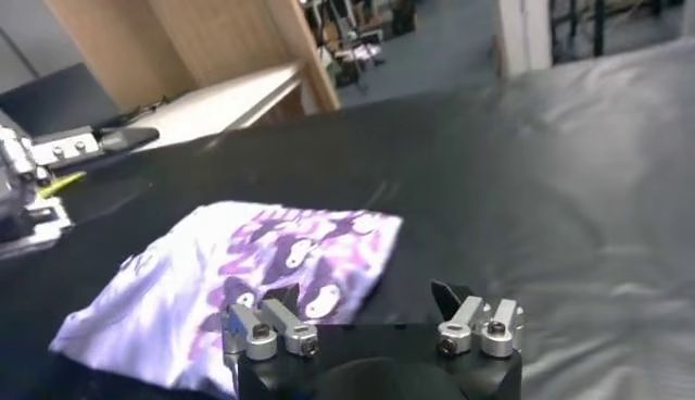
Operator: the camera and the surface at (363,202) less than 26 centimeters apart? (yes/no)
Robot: no
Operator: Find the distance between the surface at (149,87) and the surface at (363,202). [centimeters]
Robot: 204.3 centimeters
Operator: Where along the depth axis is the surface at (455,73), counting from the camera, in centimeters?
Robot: 292.9 centimeters
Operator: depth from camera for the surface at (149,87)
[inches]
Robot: 77.0 inches
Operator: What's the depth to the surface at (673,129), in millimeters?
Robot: 300 millimeters
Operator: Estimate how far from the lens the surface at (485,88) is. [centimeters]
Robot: 49.1 centimeters
